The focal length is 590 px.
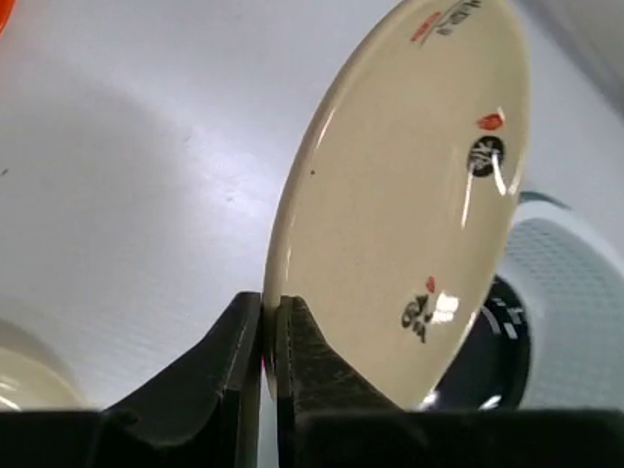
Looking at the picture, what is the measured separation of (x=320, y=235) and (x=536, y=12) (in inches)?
16.78

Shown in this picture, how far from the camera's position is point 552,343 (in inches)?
20.56

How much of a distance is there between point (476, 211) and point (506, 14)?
0.074 m

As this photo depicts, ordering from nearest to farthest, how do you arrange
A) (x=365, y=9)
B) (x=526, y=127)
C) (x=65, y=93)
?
1. (x=526, y=127)
2. (x=65, y=93)
3. (x=365, y=9)

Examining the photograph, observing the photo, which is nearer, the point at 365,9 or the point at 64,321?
the point at 64,321

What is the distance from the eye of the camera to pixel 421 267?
0.221 m

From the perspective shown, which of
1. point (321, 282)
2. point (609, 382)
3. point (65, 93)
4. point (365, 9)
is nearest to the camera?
point (321, 282)

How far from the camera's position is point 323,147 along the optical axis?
146 millimetres

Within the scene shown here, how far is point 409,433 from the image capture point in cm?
3.3

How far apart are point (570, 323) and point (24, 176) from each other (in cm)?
44.0

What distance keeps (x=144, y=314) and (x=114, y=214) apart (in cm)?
5.9

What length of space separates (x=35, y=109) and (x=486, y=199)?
0.716 ft

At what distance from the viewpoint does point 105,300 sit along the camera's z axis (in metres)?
0.317

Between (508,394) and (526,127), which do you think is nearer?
(526,127)

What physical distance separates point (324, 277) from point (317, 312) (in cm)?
1.1

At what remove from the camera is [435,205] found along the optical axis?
21.6cm

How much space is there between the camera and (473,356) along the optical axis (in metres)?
0.471

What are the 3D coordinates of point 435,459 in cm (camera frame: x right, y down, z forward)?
(0.7, 1.2, 3.2)

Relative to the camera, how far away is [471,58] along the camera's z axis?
19.3 centimetres

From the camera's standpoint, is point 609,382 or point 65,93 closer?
point 65,93

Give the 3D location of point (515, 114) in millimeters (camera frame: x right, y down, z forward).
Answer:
(74, -44, 219)

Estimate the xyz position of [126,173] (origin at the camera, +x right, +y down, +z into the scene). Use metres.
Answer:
(-0.101, -0.033, 0.318)

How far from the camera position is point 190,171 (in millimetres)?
339
